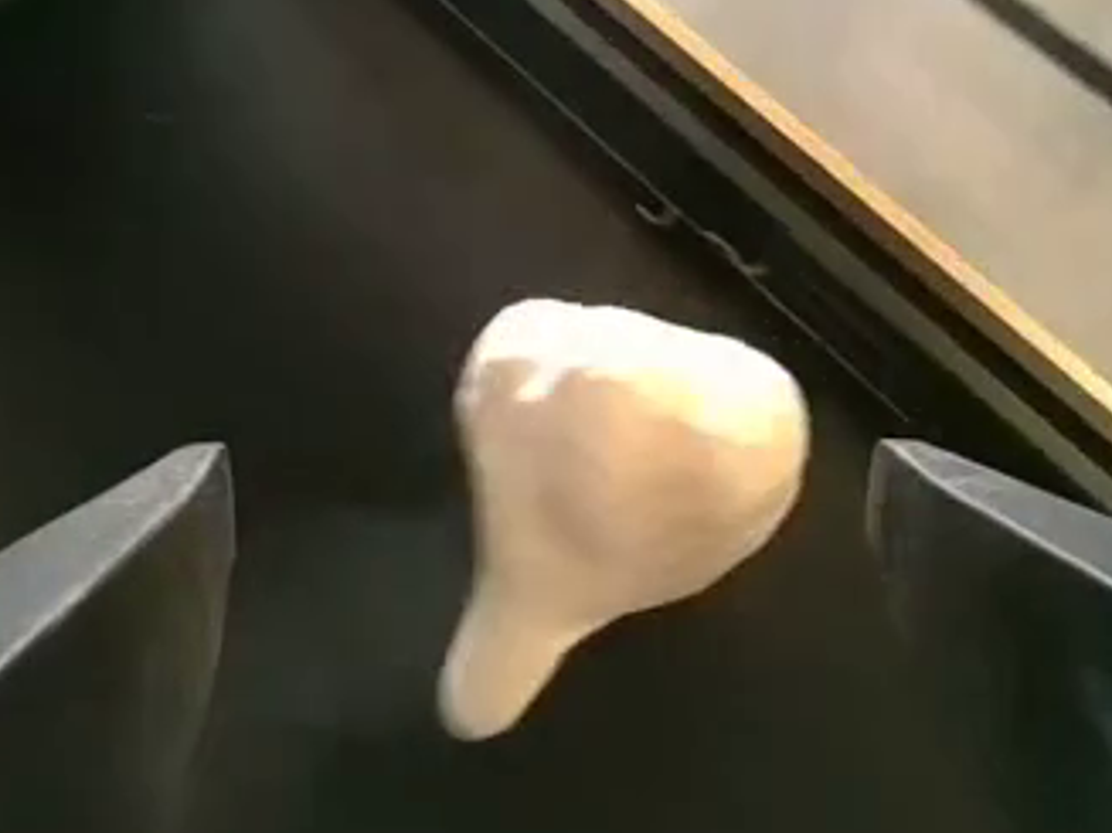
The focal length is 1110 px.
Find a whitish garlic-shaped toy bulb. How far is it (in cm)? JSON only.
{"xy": [613, 494], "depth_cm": 16.1}
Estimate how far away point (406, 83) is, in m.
0.260
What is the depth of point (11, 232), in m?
0.226
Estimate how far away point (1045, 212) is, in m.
1.401
